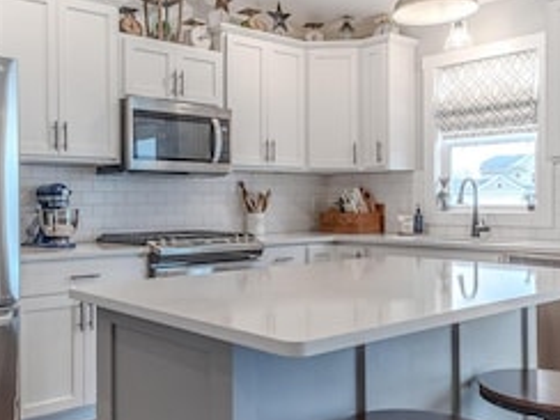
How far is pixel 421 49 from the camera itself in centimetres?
492

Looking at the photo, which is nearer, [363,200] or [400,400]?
[400,400]

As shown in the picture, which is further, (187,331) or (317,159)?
(317,159)

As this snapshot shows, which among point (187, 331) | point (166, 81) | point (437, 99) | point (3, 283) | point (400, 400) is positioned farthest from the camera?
point (437, 99)

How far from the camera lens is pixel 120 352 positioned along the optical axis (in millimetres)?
1774

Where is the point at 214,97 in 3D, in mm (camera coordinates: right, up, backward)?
(-454, 757, -4347)

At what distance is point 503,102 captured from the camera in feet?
14.7

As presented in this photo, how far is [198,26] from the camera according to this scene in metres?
4.31

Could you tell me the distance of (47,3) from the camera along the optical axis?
349cm

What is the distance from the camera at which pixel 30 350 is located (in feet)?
10.3

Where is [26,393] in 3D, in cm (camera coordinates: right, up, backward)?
(-126, -91, -311)

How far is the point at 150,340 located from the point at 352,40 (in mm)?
3778

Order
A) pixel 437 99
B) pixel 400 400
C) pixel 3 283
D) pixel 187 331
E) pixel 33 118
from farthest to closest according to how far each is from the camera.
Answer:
pixel 437 99, pixel 33 118, pixel 3 283, pixel 400 400, pixel 187 331

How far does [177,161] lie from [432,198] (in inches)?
77.4

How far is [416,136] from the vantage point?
4.93 m

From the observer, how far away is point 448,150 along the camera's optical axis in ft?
15.9

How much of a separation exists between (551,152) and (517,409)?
7.87ft

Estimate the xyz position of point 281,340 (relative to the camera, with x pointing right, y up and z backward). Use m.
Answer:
(0.00, -0.24, -1.19)

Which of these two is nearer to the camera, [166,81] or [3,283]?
[3,283]

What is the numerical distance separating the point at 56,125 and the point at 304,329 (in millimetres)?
2691

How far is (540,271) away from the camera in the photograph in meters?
2.45

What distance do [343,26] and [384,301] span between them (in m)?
3.77

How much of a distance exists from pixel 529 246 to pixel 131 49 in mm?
2585
